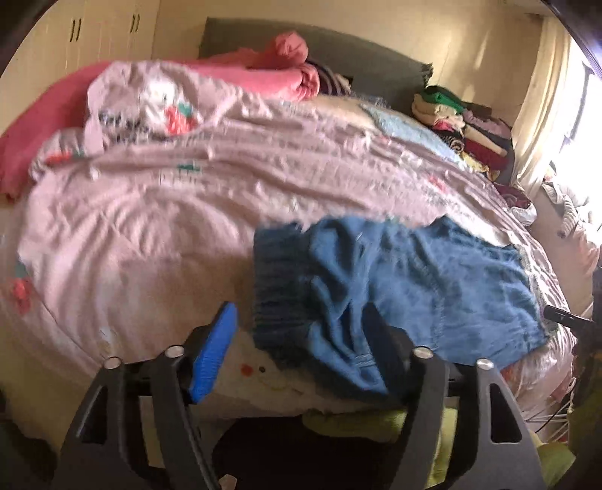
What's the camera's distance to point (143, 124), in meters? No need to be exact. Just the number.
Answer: 0.28
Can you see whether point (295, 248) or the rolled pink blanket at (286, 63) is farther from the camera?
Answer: rolled pink blanket at (286, 63)
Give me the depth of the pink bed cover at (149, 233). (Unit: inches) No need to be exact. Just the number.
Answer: 7
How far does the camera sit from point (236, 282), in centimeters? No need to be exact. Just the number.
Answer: 18
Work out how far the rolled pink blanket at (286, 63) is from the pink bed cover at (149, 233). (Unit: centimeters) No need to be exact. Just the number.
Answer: 117
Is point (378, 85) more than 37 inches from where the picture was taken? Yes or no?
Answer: yes
